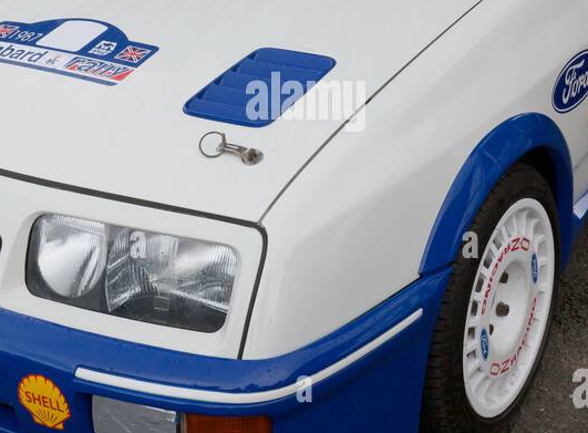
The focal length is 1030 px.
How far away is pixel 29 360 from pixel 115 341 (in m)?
0.17

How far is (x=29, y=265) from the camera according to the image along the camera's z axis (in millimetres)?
1987

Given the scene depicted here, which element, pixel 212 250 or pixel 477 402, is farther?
pixel 477 402

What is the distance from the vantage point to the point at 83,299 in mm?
1944

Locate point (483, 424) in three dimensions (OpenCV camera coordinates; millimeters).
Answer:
(446, 488, 2446)

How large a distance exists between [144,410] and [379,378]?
18.1 inches

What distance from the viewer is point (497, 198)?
228 cm

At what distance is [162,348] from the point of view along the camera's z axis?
1838 millimetres

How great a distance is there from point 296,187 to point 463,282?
499mm

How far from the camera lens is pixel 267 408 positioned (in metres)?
1.79

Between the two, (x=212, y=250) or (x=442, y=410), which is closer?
(x=212, y=250)

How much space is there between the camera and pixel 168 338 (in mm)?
1846

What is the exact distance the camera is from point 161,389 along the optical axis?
180 centimetres

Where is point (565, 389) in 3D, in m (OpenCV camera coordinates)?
(0.74, 0.47, 2.81)

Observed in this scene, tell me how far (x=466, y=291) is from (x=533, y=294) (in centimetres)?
49

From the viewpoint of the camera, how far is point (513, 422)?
2654mm

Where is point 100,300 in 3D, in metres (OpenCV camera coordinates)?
(-0.36, 0.16, 1.93)

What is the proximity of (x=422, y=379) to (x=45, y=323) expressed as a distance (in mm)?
776

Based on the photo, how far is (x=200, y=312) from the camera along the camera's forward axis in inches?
73.5

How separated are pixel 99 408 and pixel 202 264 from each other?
321 millimetres
